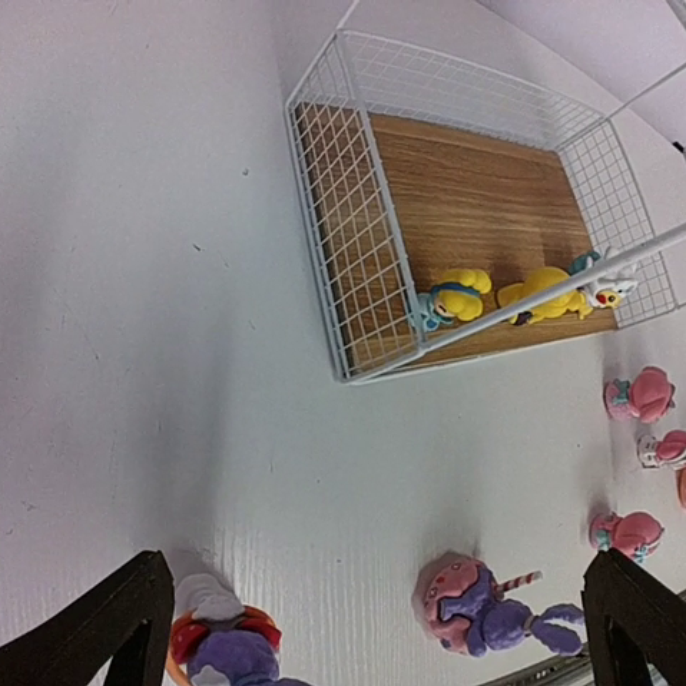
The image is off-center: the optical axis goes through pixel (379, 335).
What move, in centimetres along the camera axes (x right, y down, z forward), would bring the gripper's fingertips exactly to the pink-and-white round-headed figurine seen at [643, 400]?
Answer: (23.0, 0.4, 28.6)
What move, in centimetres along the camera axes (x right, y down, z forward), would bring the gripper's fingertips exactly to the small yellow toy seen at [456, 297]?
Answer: (4.2, -7.4, 17.3)
